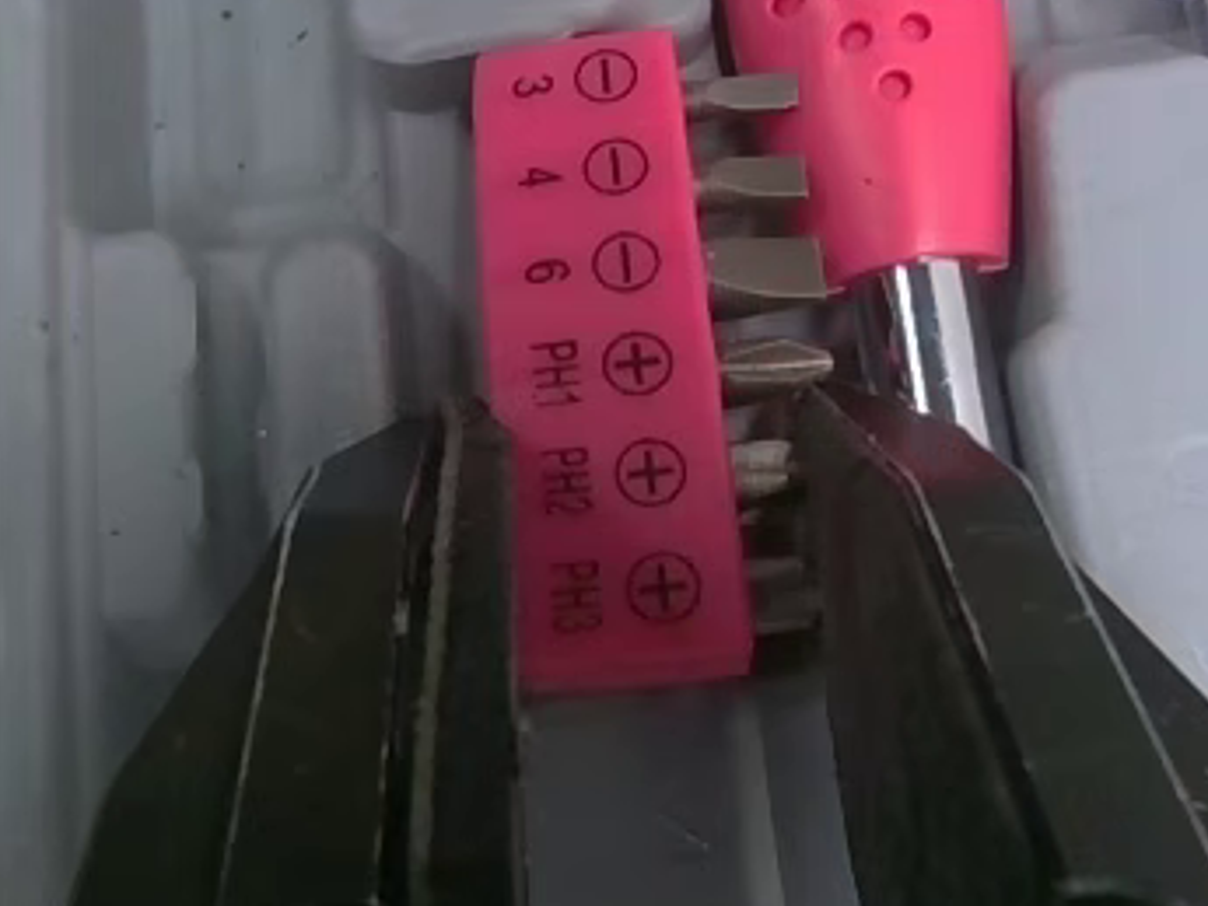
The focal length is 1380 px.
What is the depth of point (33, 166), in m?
0.110
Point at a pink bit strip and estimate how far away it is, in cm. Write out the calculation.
Position in the image: (600, 355)
Opposite edges: (564, 39), (643, 688)
Size in pixels = sqrt((643 - 564)^2 + (688 - 39)^2) = 654 px
Real size: about 4.9 cm
Distance from the camera = focal length * real size / size in pixels = 1380 * 4.9 / 654 = 10.3 cm
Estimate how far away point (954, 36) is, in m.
0.104
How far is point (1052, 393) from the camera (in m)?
0.102
